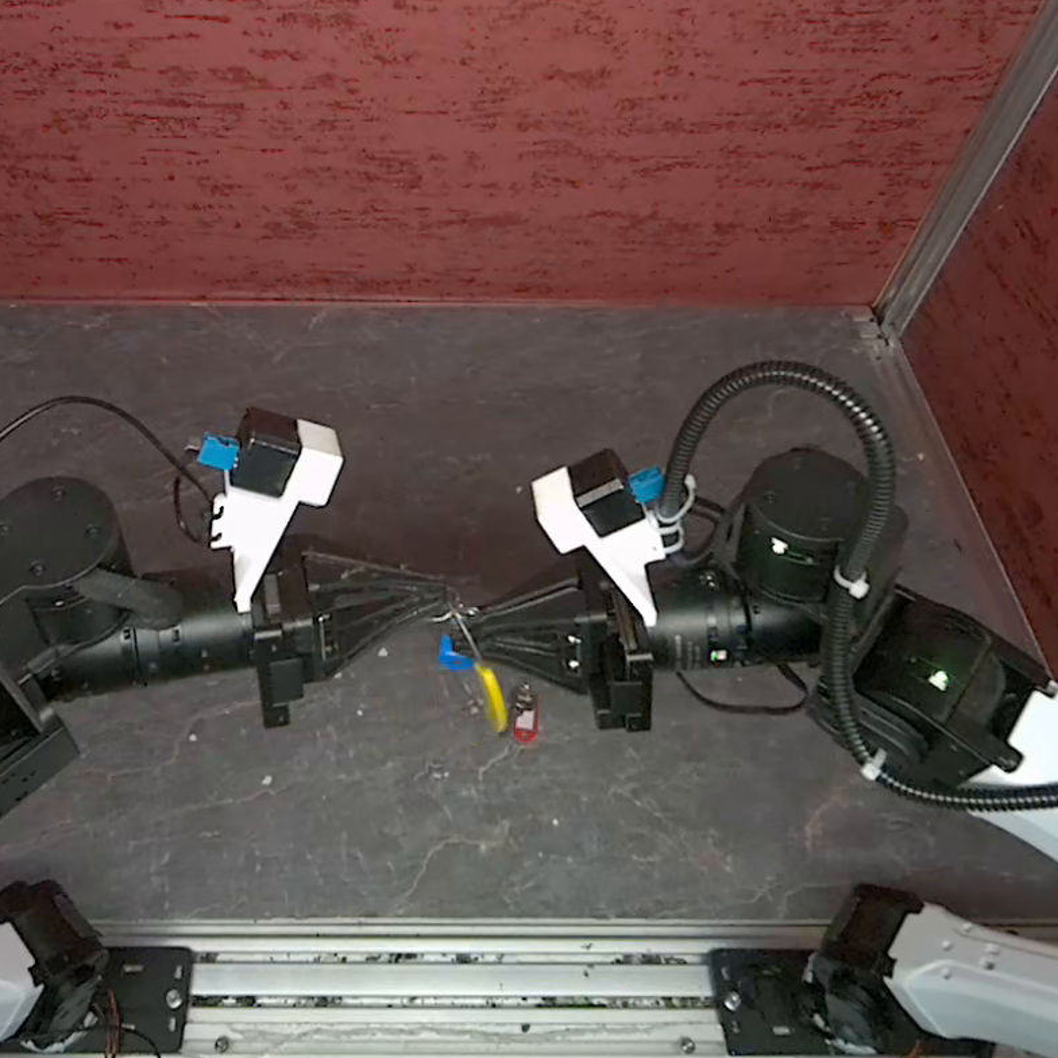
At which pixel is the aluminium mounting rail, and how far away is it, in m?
(257, 1004), 0.767 m
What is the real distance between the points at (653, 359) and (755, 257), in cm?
18.1
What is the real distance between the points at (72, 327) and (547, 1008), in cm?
89.2
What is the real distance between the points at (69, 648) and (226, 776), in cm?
48.3
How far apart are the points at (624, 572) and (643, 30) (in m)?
0.677
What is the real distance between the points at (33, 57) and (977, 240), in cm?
106.0
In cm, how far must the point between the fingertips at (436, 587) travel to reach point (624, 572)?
9.7
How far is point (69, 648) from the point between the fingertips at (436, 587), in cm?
18.7
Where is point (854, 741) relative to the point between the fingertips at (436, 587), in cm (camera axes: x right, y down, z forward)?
19.6, 6.3, -5.3
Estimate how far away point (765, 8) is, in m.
0.959
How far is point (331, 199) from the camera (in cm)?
113.3
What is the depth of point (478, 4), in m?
0.951
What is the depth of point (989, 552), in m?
1.080
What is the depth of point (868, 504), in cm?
46.2
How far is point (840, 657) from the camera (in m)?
0.486
